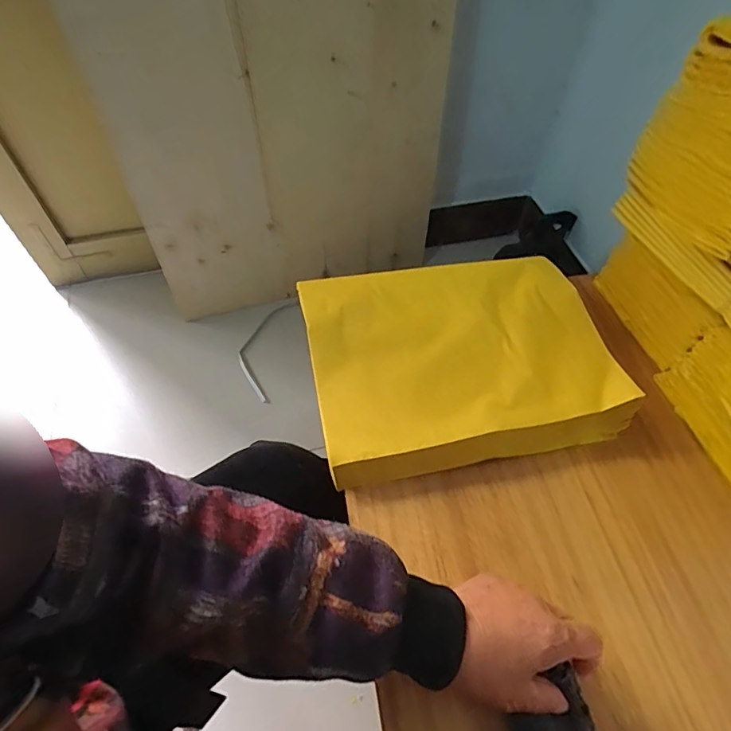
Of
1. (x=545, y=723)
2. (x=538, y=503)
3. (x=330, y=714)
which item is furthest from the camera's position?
(x=330, y=714)

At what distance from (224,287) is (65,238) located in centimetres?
34.4

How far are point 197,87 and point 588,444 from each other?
2.132ft

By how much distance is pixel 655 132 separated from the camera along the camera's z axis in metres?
0.418

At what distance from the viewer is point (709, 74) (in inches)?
14.88

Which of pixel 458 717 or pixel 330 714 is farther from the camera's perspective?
pixel 330 714

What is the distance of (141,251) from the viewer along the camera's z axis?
1112 millimetres

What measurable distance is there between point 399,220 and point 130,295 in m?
0.654

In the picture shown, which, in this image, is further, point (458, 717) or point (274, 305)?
point (274, 305)

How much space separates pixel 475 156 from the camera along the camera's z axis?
111.3cm

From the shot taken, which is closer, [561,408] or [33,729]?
[33,729]

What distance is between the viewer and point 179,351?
108.0 cm

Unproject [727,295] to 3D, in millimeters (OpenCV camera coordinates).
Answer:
(325, -62, 428)

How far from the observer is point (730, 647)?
0.363m

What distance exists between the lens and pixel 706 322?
0.453 meters

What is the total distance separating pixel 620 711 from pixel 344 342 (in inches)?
14.45

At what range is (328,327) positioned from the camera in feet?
1.625

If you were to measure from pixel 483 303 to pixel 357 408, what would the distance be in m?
0.189

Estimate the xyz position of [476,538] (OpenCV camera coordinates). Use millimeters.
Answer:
(95, 148, 407)

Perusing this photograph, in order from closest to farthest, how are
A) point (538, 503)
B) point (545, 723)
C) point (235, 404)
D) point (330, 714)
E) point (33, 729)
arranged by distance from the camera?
1. point (33, 729)
2. point (545, 723)
3. point (538, 503)
4. point (330, 714)
5. point (235, 404)

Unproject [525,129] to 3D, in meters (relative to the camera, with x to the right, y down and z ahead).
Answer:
(0.372, -0.550, 1.111)

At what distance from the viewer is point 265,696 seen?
0.713 m

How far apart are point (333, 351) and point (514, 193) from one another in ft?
3.024
